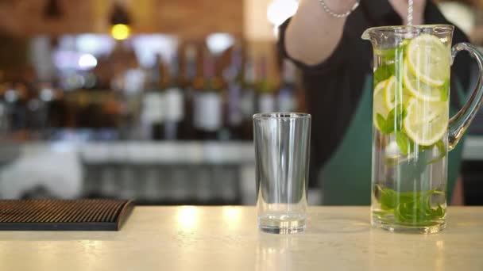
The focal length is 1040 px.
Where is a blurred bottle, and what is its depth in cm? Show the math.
Pixel: (234, 93)
Opposite edges: (234, 139), (235, 44)
Span in pixels = sqrt((235 - 234)**2 + (139 - 44)**2) = 95 px
Actual span ~ 31.9 cm
Distance = focal length * actual span / span in pixels = 1040 * 31.9 / 95 = 349.2 cm
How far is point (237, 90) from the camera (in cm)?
350.6
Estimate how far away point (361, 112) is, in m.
1.986
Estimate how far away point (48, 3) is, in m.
3.522
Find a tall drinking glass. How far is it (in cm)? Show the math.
Pixel: (282, 170)
Opposite edges: (282, 113), (282, 232)
Span in pixels = 232 - 113 = 119 px
Actual span ~ 13.3 cm
Distance = focal length * actual span / span in pixels = 1040 * 13.3 / 119 = 116.2 cm
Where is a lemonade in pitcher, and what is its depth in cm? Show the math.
Pixel: (411, 132)
Opposite edges: (407, 226), (415, 37)
Span in pixels = sqrt((415 - 407)**2 + (226 - 37)**2) = 189 px
Actual span ~ 21.3 cm
Distance = focal length * actual span / span in pixels = 1040 * 21.3 / 189 = 117.2 cm
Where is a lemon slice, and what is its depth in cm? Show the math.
Pixel: (429, 59)
Opposite edges: (418, 36), (441, 85)
Span in pixels = sqrt((441 - 418)**2 + (85 - 36)**2) = 54 px
Actual span ~ 6.0 cm
Distance = focal length * actual span / span in pixels = 1040 * 6.0 / 54 = 115.6 cm
